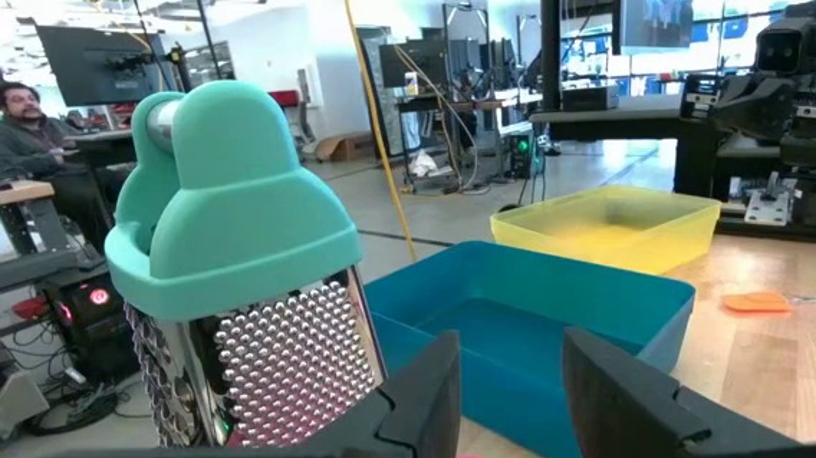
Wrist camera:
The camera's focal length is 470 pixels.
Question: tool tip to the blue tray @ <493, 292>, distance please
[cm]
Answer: 42.1

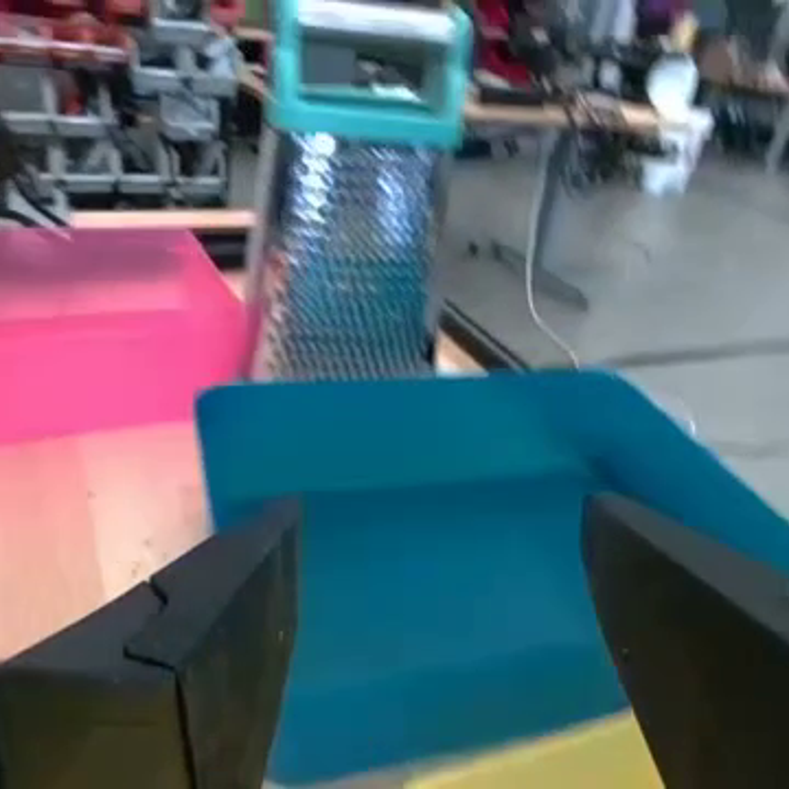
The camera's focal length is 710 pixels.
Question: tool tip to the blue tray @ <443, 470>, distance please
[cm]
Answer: 31.2

